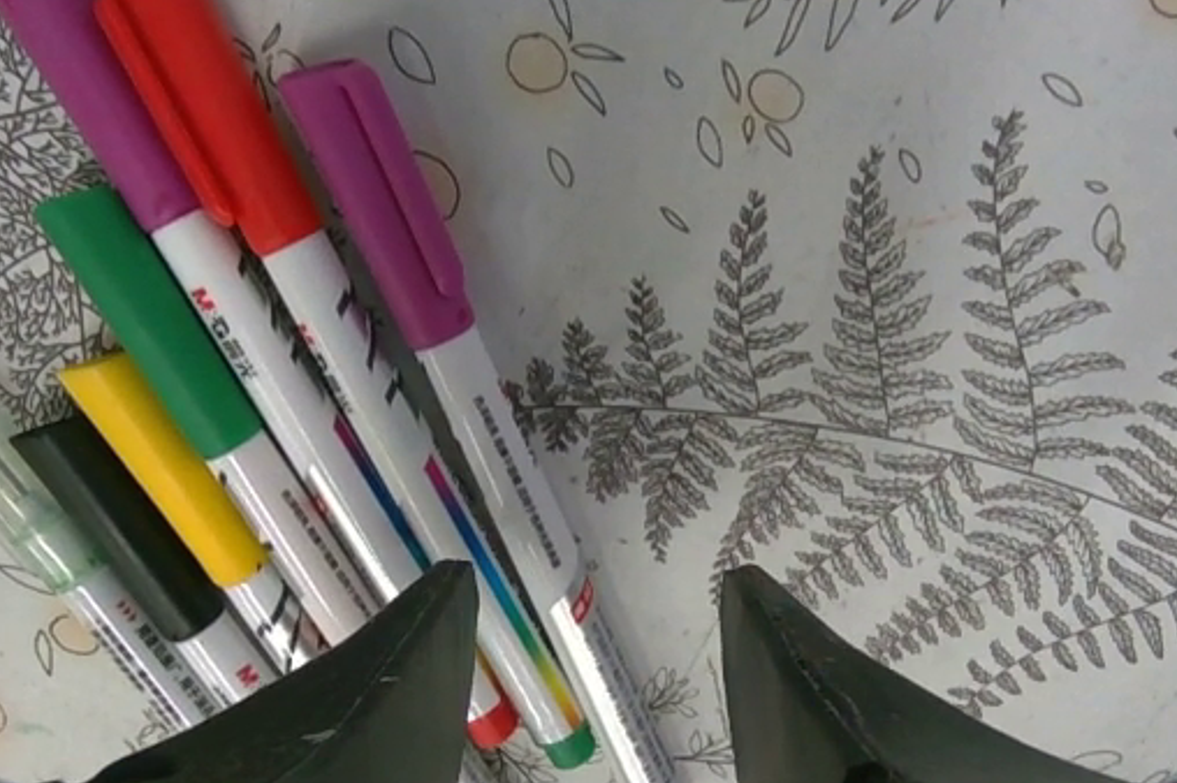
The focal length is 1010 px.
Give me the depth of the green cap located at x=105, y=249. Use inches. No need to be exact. 5 in.
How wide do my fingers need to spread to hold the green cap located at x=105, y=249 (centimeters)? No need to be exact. 1 cm.
